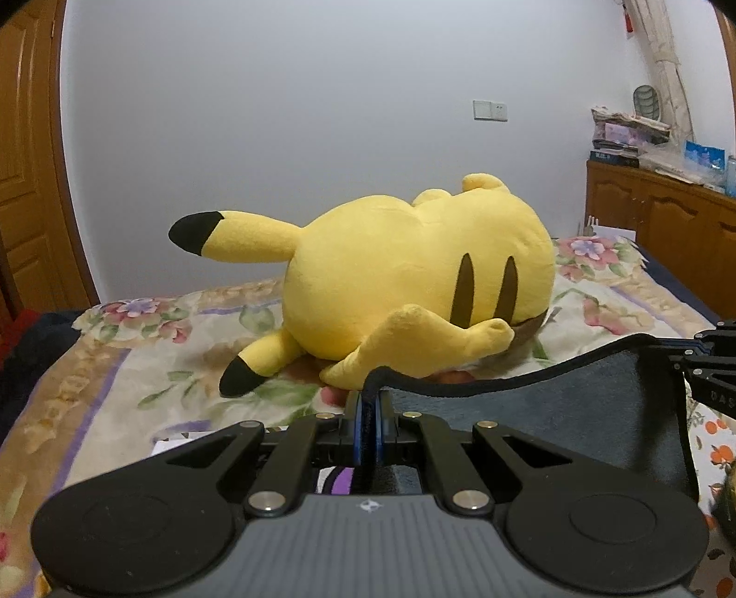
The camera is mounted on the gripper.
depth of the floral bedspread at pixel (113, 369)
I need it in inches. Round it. approx. 18 inches
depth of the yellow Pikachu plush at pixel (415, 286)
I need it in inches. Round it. approx. 16 inches
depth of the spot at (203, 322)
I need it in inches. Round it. approx. 25 inches
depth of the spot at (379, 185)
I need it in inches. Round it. approx. 56 inches
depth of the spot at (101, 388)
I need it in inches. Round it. approx. 16 inches
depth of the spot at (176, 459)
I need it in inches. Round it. approx. 3 inches
